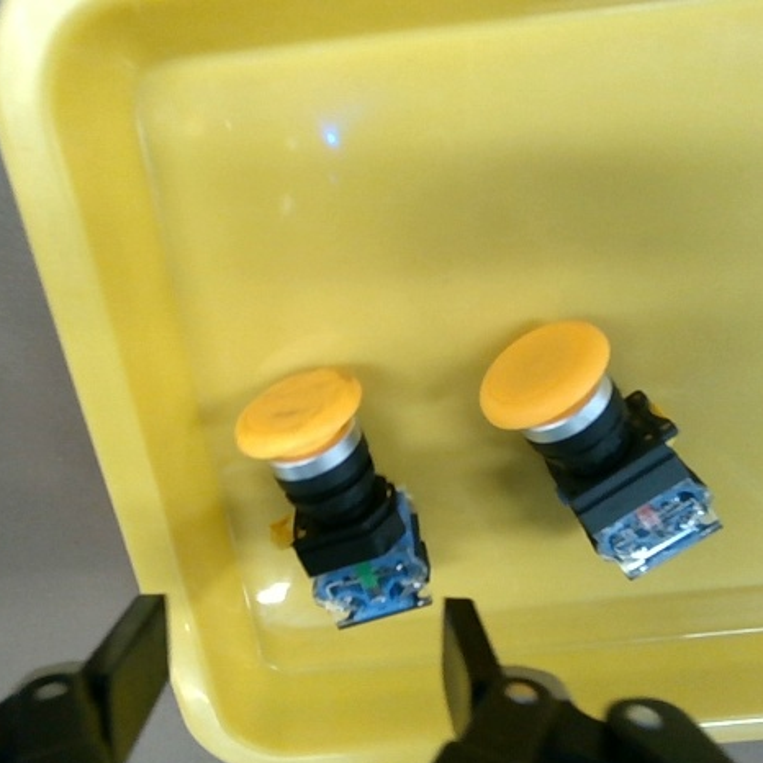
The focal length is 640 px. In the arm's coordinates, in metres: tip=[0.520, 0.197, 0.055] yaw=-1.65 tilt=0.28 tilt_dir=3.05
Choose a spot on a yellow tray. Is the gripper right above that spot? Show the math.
Yellow tray: pixel (480, 197)
Spot straight below the gripper: (315, 553)
Gap right in the picture ~ 0.048 m
Gap up in the picture ~ 0.100 m
Picture right, in the arm's axes = (cos(yaw), sin(yaw)) = (cos(-1.65), sin(-1.65)) = (-0.079, -0.997)
Picture up, in the arm's axes = (-sin(yaw), cos(yaw)) = (0.997, -0.079)
Move = gap right * picture right + gap up * picture up = 0.048 * (-0.079, -0.997) + 0.100 * (0.997, -0.079) = (0.096, -0.056) m
Goal = tip + move = (0.520, 0.197) + (0.096, -0.056) = (0.616, 0.141) m
Distance to move = sqrt(0.096**2 + (-0.056)**2) = 0.111 m
Lined up (within 0.02 m)? 0.111 >= 0.02, so no
